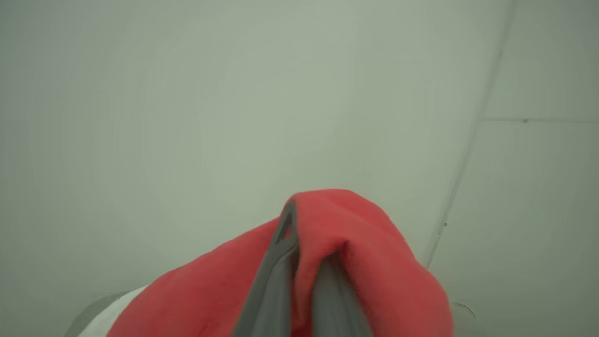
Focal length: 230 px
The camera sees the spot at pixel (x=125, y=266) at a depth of 0.628 m.
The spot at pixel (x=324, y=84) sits 0.636 m from the camera.
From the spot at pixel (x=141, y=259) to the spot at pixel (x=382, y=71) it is 0.876 m.
